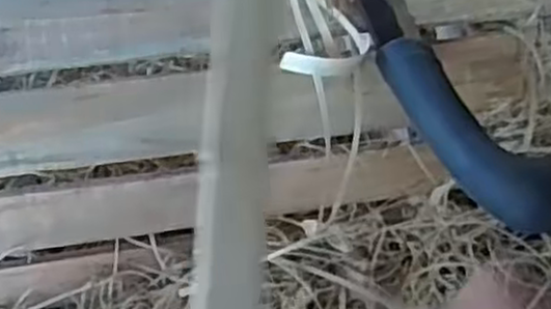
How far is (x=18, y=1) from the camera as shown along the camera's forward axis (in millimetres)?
486

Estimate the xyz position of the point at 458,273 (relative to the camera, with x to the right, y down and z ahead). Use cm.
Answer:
(15.1, 9.8, 68.3)

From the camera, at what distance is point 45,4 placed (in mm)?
487

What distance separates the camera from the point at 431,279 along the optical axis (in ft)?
2.240

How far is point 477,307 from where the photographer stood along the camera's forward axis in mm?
260

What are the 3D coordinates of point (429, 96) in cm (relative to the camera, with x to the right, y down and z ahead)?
(9.0, -3.5, 46.6)

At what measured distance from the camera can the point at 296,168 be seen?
634mm

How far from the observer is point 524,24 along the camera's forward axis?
0.538 m

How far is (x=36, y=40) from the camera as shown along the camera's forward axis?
471mm

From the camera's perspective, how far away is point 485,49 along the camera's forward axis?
553mm

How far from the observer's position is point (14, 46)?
1.528ft

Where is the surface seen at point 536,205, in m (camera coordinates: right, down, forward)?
(0.140, 0.026, 0.441)
